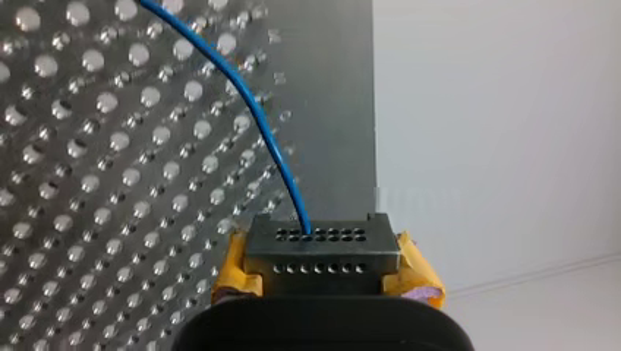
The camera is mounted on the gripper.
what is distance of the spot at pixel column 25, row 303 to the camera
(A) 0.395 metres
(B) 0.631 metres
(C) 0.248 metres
(C)
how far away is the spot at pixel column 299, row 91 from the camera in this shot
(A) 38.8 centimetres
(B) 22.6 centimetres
(B)
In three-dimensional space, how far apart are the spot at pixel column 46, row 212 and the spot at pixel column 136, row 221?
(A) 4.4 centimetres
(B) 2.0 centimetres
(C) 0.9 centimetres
(A)
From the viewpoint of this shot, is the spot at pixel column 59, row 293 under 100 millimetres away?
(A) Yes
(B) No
(B)
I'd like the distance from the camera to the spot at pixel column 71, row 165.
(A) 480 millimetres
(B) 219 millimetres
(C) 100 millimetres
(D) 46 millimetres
(B)
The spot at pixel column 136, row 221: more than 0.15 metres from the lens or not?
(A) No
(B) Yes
(B)
